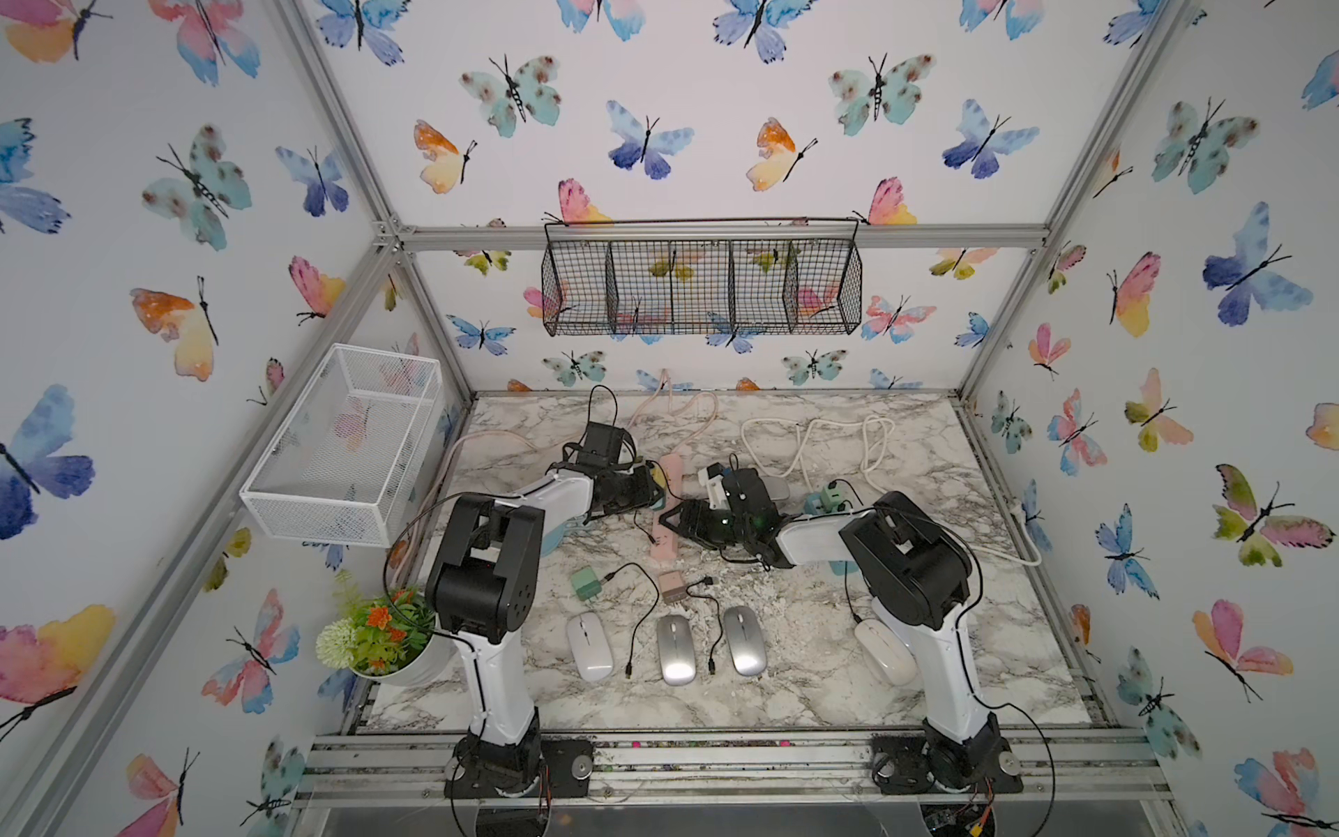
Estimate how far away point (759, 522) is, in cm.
82.1
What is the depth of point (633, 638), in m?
0.869
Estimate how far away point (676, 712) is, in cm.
80.5
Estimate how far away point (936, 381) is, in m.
1.259
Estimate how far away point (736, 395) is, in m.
1.240
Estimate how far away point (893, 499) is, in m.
0.612
